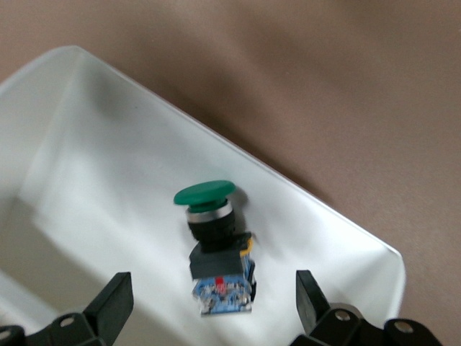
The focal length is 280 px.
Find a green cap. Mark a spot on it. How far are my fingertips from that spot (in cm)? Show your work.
Where the fingertips would meet: at (213, 275), depth: about 16.4 cm
Green cap: at (202, 197), depth: about 17.7 cm
Forward = object depth - fingertip depth = 17.7 - 16.4 = 1.3 cm
Right of the fingertips: about -0.8 cm
Down from the fingertips: about -4.5 cm
Distance = sqrt(forward^2 + right^2 + down^2) = sqrt(1.3^2 + (-0.8)^2 + (-4.5)^2) = 4.8 cm
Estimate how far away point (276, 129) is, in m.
0.256
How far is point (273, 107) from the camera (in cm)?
25.4
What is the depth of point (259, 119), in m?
0.257
